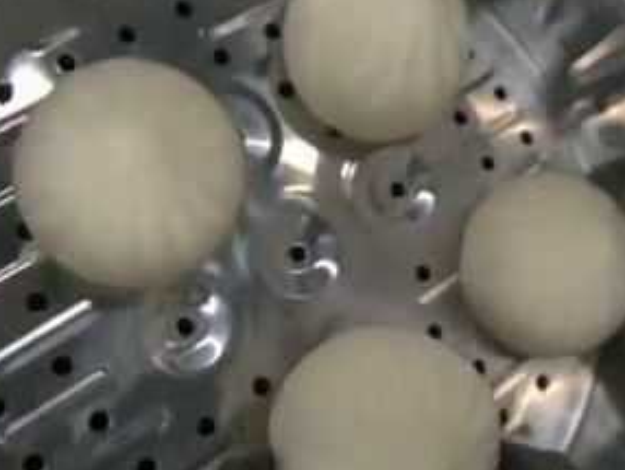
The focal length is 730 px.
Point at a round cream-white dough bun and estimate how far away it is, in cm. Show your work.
Pixel: (376, 44)
Edge pixels: (285, 39), (468, 39)
Apparent size = 468 - 285 = 183 px
Actual size ≈ 6.8 cm
Depth = focal length · actual size / apparent size = 730 · 6.8 / 183 = 27.1 cm
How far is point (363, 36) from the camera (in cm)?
25.6
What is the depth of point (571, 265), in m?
0.270
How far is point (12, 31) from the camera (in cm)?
25.6
